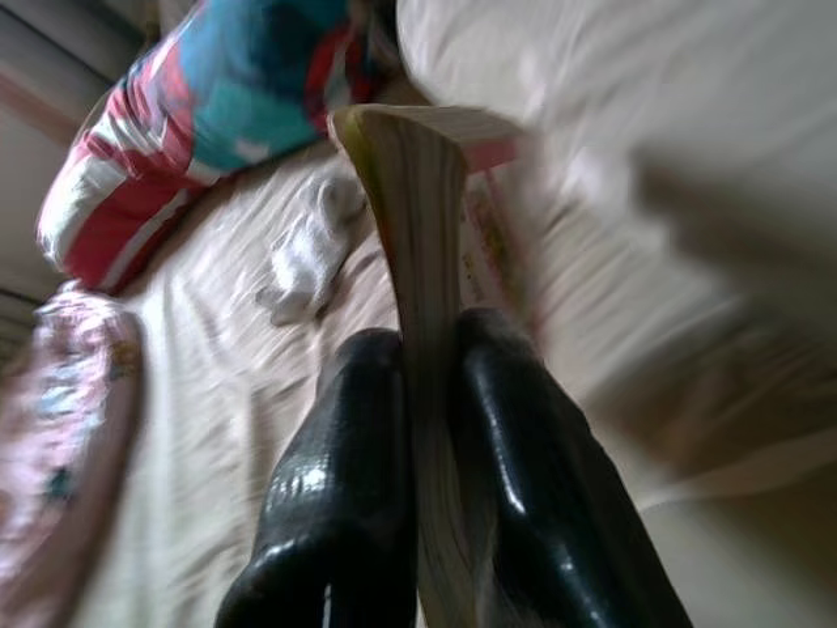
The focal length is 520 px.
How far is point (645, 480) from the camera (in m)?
0.250
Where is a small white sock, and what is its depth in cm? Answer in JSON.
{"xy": [309, 254], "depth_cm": 56.1}
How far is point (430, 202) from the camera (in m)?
0.093
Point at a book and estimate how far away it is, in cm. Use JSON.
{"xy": [434, 166], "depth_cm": 9.4}
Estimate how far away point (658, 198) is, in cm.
24.3
